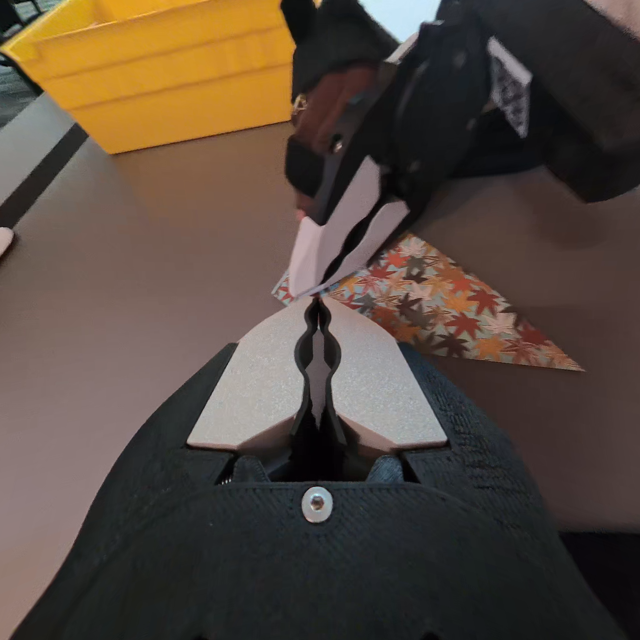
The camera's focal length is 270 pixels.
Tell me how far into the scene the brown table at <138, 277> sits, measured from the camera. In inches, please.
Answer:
8.9 inches
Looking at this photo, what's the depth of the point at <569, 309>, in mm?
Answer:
160 millimeters
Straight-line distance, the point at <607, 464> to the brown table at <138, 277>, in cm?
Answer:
31.9 centimeters
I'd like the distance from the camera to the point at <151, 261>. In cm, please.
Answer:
23.2 centimeters
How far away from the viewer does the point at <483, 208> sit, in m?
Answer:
0.206 meters
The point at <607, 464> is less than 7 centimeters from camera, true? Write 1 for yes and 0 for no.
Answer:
0
